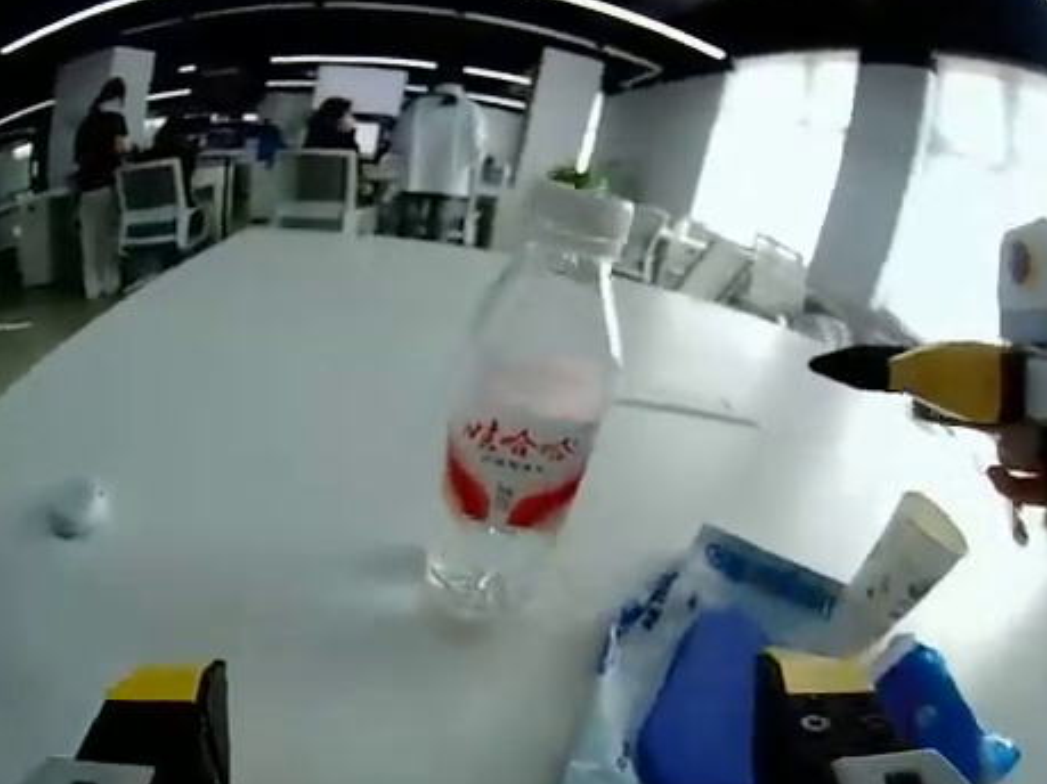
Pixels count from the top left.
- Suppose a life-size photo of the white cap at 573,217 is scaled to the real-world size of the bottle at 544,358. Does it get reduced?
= no
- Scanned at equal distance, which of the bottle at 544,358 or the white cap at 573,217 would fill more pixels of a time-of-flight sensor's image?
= the bottle
